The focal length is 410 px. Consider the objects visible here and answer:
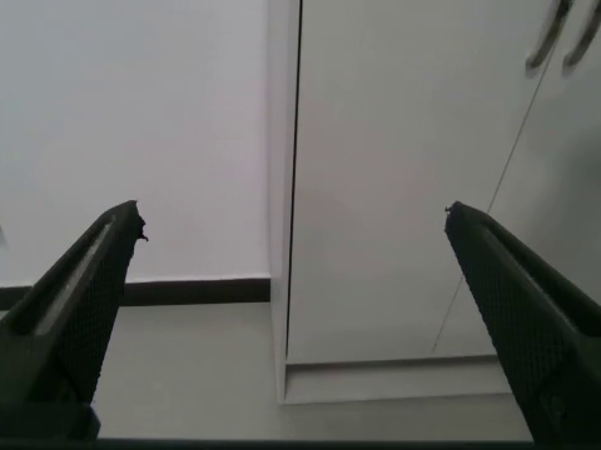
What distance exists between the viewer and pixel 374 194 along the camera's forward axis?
1.385 ft

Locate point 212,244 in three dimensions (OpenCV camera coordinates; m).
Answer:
(-0.160, 0.035, 0.715)

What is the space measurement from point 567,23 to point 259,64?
1.139ft

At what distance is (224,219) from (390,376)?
387mm

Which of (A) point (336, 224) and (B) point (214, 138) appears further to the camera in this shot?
(B) point (214, 138)

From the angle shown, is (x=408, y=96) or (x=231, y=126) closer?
(x=408, y=96)

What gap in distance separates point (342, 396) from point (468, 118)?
18.83 inches

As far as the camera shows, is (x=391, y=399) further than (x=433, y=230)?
Yes

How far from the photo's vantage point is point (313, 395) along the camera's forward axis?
66.1cm

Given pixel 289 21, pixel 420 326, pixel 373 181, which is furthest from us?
pixel 420 326

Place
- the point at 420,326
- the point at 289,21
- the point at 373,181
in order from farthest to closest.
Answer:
1. the point at 420,326
2. the point at 373,181
3. the point at 289,21

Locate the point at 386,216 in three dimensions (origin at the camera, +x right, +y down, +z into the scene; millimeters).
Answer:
(89, -9, 443)

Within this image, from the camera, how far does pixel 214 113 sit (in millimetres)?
584

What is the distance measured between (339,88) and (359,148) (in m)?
0.062

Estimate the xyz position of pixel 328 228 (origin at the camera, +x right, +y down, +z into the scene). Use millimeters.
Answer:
(28, 3, 439)

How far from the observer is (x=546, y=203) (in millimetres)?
462

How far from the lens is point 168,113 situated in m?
0.575

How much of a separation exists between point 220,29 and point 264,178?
226 mm

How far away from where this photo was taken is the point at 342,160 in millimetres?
392

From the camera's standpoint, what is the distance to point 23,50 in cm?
49.9

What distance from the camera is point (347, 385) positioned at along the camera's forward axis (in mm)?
677

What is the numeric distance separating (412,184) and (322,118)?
4.85 inches

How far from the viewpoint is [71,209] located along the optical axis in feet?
2.083
